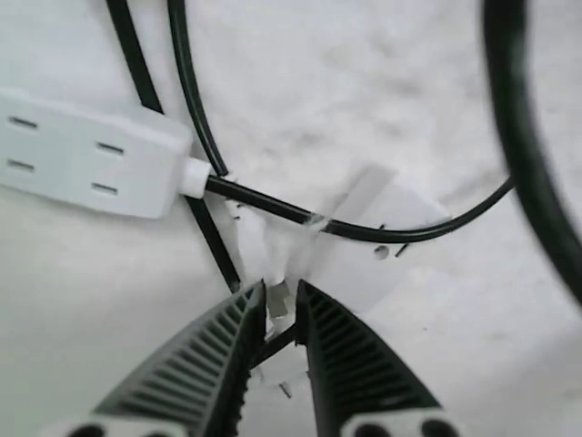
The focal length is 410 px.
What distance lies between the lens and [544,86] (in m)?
0.162

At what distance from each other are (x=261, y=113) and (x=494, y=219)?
0.366 ft

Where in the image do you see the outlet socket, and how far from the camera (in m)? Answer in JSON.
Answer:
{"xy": [86, 164], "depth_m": 0.122}

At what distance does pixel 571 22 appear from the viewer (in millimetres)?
153

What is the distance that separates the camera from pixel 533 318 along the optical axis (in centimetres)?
20.8

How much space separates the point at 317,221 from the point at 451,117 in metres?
0.066

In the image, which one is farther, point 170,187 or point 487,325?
point 487,325

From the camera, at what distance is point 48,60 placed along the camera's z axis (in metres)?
0.131

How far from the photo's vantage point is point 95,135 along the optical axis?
0.120m

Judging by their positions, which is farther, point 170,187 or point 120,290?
point 120,290

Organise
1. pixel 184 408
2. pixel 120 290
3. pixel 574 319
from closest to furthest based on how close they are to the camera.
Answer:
pixel 184 408 → pixel 120 290 → pixel 574 319

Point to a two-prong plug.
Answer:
[277, 305]

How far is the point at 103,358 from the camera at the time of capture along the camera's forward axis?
18.4cm

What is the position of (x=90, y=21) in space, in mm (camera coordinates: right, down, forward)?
(-63, -62, 128)

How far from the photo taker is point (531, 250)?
0.629 feet

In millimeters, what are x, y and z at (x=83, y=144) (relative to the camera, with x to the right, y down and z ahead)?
(-61, -22, 120)

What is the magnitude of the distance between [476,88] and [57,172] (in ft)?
0.487

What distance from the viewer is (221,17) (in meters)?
0.136
